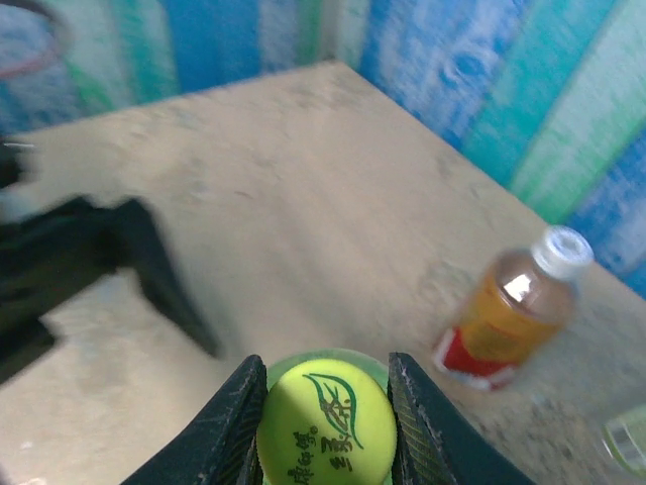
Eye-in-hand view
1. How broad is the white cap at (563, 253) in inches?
1.2
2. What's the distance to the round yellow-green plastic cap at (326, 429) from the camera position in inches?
3.1
